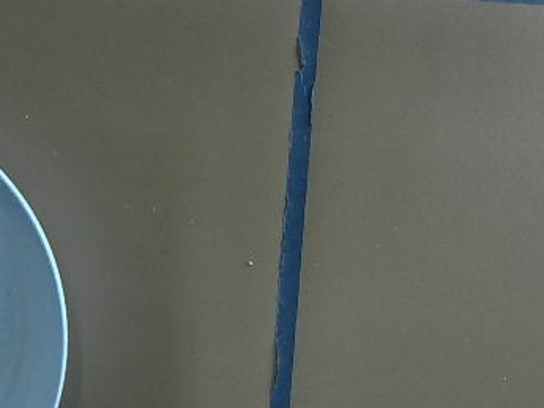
1. Let me know whether the surface at x=349, y=188 is farther from the camera than 10 inches. Answer yes or no.
yes
2. Let me know whether the surface at x=234, y=331 is farther from the camera than 30 inches. Answer yes or no.
no
3. Let me know whether the surface at x=358, y=129 is farther from the camera than 30 inches. Answer yes or no.
no
4. Let me know whether the surface at x=137, y=13 is farther from the camera than 30 inches. Answer yes or no.
no
5. Let me know whether the surface at x=55, y=163 is farther from the camera than 6.5 inches. Answer yes or no.
yes
6. Let me know whether the surface at x=347, y=191 is farther from the camera than 6.4 inches. Answer yes or no.
yes
7. More than 11 inches between the camera and the surface at x=49, y=334? Answer yes or no.
yes
